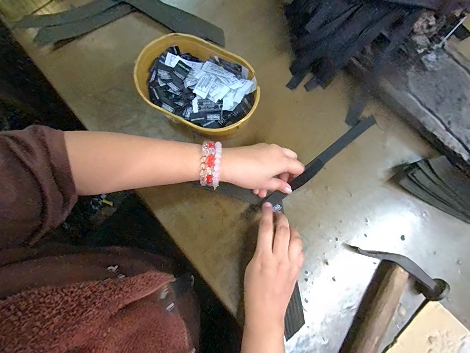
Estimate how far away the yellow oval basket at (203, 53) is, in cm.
35.5
